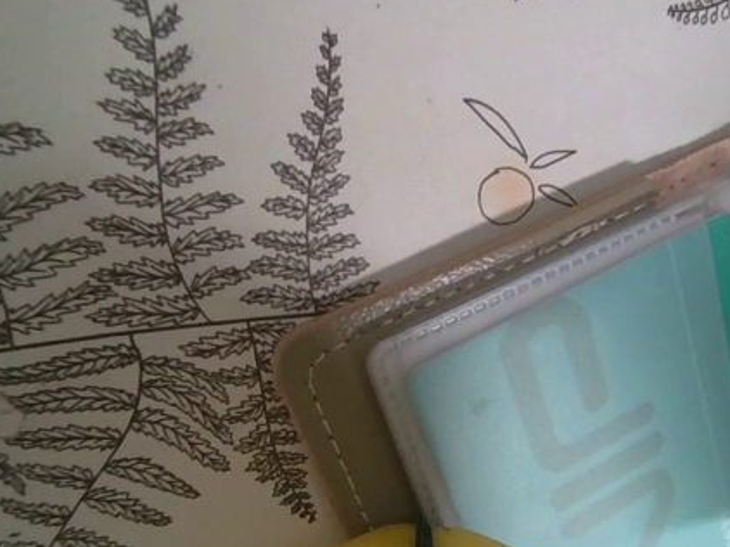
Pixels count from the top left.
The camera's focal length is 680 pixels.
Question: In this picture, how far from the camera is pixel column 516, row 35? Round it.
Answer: ~9 centimeters

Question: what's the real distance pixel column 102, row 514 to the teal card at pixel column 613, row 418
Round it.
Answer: ~7 centimeters

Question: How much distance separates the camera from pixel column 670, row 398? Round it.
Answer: ~10 centimeters

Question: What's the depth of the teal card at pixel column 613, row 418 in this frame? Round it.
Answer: ~9 centimeters

